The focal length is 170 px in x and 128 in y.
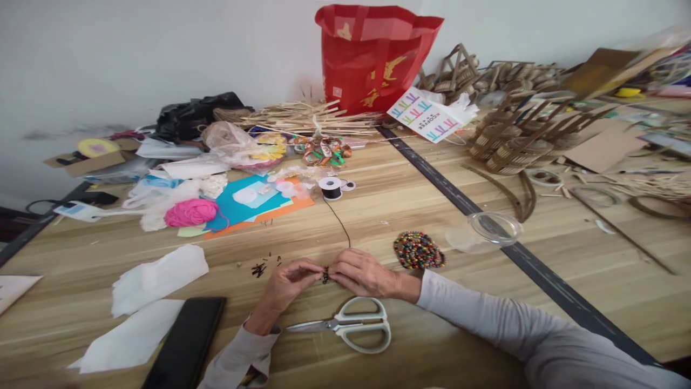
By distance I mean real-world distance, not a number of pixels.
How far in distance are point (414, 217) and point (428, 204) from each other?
0.071m

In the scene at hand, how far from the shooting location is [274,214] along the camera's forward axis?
465 mm

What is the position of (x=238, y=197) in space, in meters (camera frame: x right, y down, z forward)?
(-0.304, -0.001, 0.507)

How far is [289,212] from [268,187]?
141mm

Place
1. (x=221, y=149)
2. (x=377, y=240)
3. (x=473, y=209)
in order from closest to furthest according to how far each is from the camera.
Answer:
1. (x=377, y=240)
2. (x=473, y=209)
3. (x=221, y=149)

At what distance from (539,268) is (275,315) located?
50.4 centimetres

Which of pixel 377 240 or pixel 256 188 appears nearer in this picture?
pixel 377 240

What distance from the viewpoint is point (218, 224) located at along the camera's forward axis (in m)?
0.452

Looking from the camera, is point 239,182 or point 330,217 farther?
point 239,182

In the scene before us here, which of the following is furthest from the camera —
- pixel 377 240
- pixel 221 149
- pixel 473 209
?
pixel 221 149

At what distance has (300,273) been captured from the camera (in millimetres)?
332

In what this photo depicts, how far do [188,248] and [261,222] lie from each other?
0.583 ft

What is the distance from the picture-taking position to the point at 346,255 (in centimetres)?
29.8

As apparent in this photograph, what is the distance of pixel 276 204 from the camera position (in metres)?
0.487

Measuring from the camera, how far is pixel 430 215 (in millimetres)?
425

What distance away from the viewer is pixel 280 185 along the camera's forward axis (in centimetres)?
48.4

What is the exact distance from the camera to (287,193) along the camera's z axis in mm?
492

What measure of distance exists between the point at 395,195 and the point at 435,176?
168mm

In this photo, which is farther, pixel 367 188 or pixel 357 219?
pixel 367 188

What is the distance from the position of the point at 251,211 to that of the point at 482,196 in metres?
0.641

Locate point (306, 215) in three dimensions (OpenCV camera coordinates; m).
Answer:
(-0.087, 0.063, 0.451)

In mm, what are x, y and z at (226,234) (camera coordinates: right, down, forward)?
(-287, 123, 428)

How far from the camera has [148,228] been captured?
456mm
